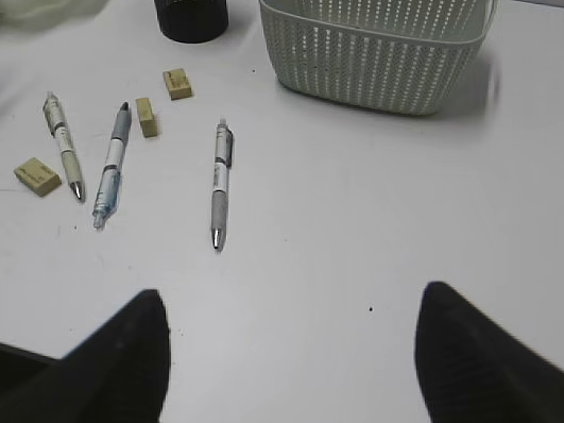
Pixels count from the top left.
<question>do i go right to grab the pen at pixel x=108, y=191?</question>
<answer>no</answer>
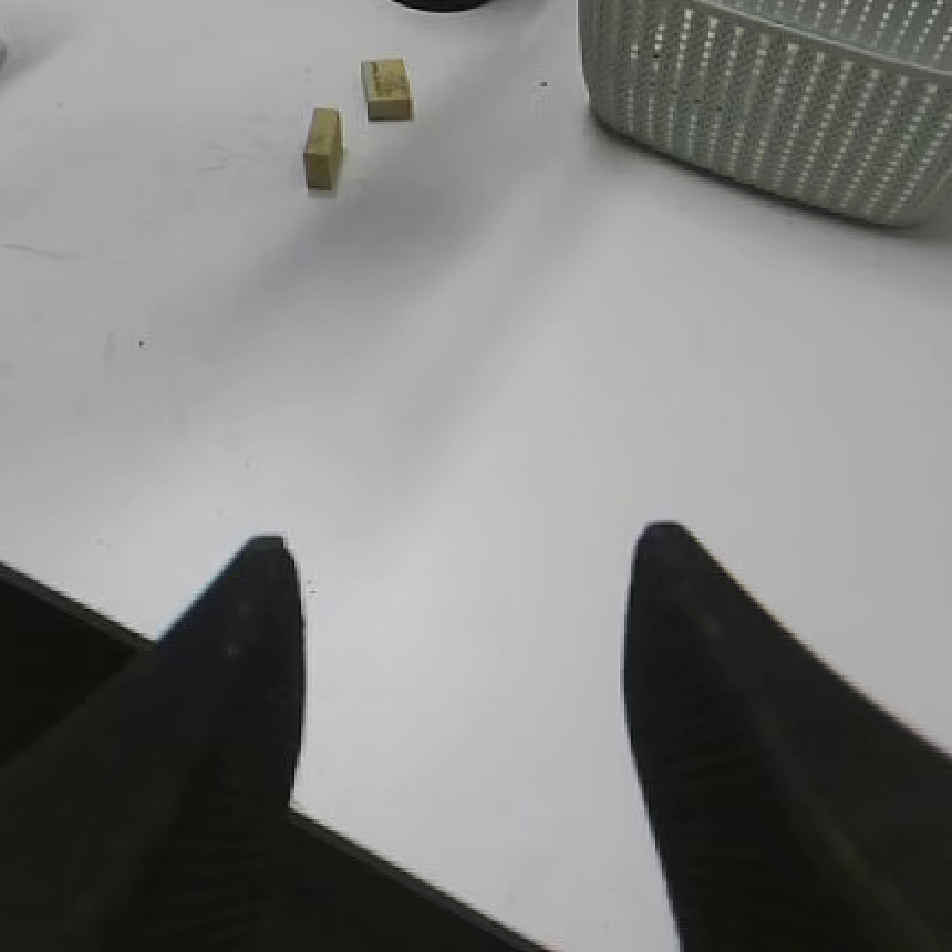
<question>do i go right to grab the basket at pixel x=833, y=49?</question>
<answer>yes</answer>
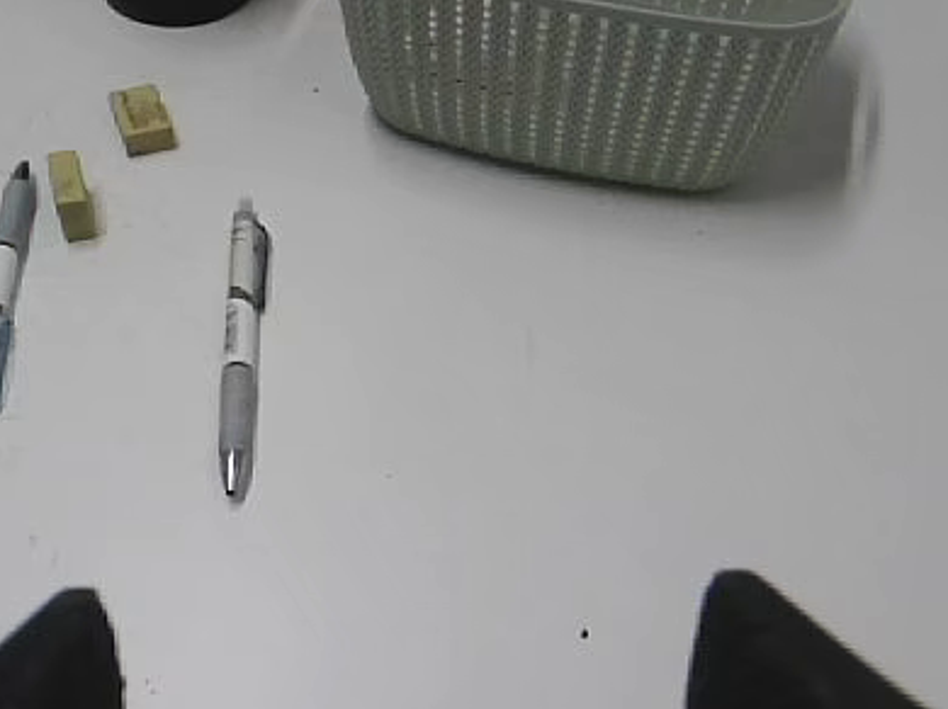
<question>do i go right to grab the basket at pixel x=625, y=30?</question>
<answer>yes</answer>
